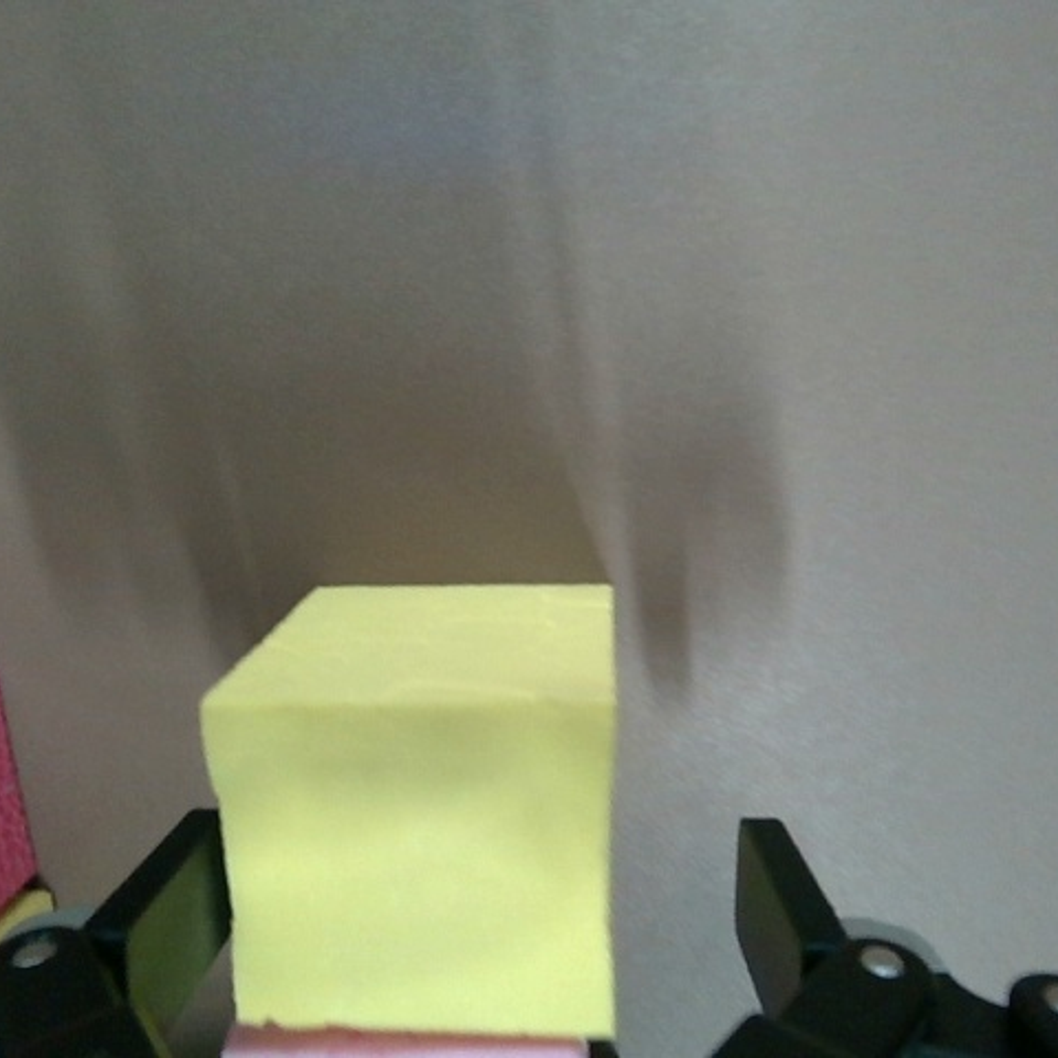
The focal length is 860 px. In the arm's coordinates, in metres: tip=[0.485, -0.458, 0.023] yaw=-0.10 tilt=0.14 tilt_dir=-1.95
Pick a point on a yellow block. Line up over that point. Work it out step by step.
Yellow block: pixel (411, 743)
Going straight down, the gripper lands at: (488, 861)
Error right in the picture ≈ -0.006 m
Error up in the picture ≈ 0.043 m
Picture right, in the arm's axes = (cos(yaw), sin(yaw)) = (cos(-0.10), sin(-0.10)) = (0.995, -0.100)
Picture up, in the arm's axes = (-sin(yaw), cos(yaw)) = (0.100, 0.995)
Move = error right × picture right + error up × picture up = -0.006 × (0.995, -0.100) + 0.043 × (0.100, 0.995) = (-0.002, 0.043) m
Goal = tip + move = (0.485, -0.458) + (-0.002, 0.043) = (0.483, -0.415) m
Distance to move = √((-0.002)² + 0.043²) = 0.043 m
Lined up before the move (within 0.02 m)? 0.043 ≥ 0.02, so no
